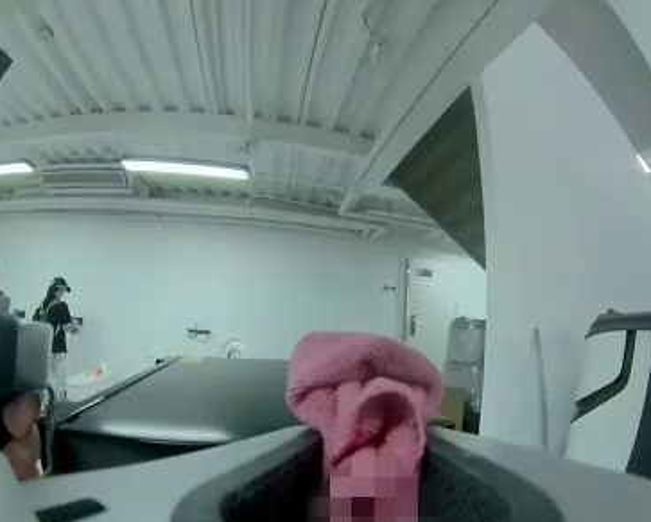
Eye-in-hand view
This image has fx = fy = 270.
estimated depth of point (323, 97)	195.2 centimeters
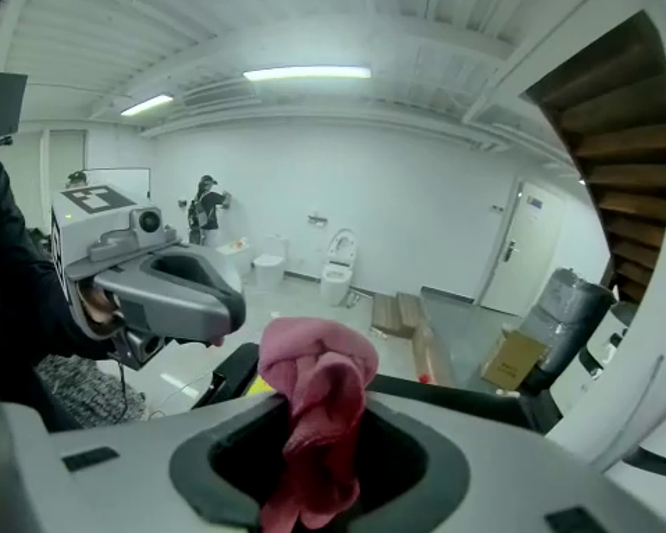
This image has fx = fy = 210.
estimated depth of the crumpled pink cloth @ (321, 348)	9.7 centimeters
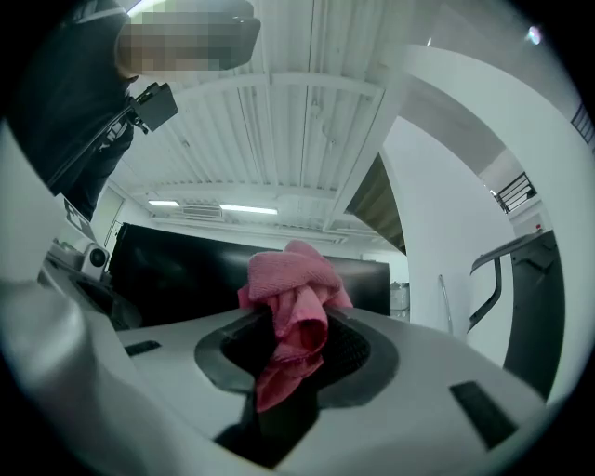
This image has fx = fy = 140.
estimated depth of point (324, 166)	198.4 centimeters
